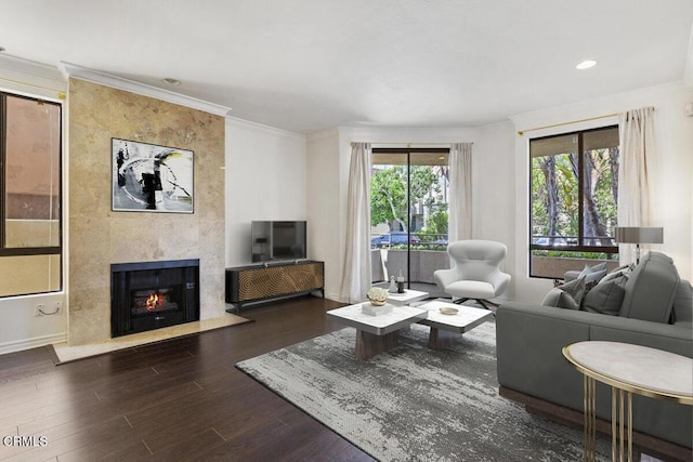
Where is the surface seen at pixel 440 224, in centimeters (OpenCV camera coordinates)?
(160, -11, 575)

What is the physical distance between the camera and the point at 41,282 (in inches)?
141

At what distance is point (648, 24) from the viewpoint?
8.63 feet

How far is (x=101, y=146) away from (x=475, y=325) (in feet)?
13.9

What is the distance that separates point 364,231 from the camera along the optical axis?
5488 mm

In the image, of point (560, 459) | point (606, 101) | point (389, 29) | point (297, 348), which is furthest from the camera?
point (606, 101)

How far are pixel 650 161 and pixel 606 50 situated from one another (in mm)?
1625

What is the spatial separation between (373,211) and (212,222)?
8.63 feet

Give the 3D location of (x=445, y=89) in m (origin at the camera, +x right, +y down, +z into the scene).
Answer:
(1.16, -1.65, 3.93)

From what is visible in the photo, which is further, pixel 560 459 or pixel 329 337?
pixel 329 337

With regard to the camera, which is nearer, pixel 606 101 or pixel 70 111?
pixel 70 111

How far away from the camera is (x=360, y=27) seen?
265 cm

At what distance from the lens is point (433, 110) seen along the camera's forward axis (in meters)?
4.69

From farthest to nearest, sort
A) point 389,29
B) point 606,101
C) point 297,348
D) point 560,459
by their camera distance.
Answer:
point 606,101
point 297,348
point 389,29
point 560,459

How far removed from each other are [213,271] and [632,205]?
5223 millimetres

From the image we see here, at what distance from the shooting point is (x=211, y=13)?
247 cm

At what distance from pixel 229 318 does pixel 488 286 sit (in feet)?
11.4

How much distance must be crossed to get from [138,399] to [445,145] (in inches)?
205

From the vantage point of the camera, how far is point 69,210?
11.0 ft

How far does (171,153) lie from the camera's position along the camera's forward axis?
162 inches

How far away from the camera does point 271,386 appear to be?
101 inches

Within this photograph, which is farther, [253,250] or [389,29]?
[253,250]

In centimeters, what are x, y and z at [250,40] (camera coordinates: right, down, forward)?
(-81, -161, 284)
